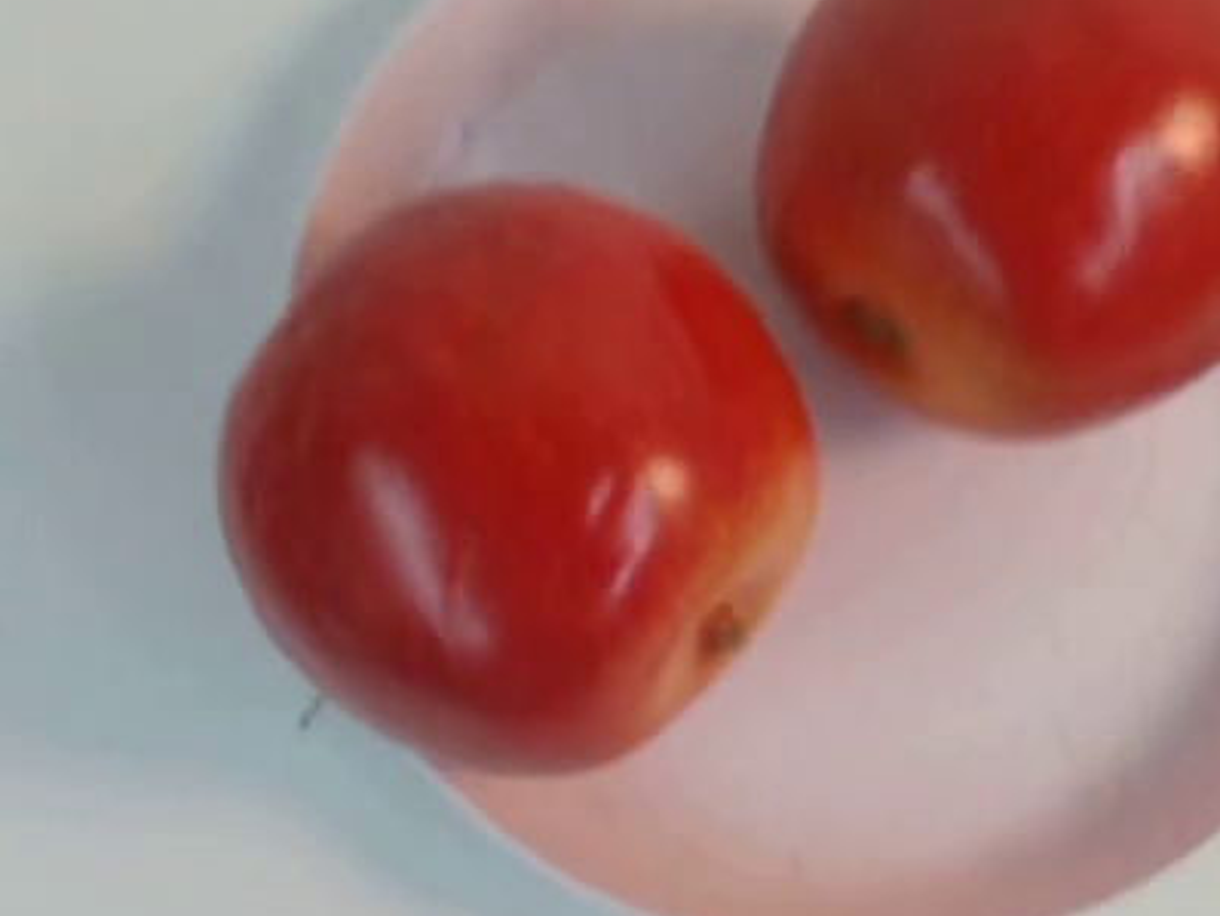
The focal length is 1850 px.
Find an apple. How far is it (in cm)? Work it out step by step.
Pixel: (519, 461)
Opposite edges: (310, 677), (720, 268)
Apparent size = sqrt((720 - 310)^2 + (677 - 268)^2) = 579 px
Real size: about 7.7 cm
Depth = focal length * real size / apparent size = 1850 * 7.7 / 579 = 24.6 cm
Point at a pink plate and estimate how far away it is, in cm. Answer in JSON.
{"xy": [1010, 690], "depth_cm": 30.3}
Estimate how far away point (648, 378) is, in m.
0.238
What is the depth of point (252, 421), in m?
0.245
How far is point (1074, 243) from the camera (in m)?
0.241
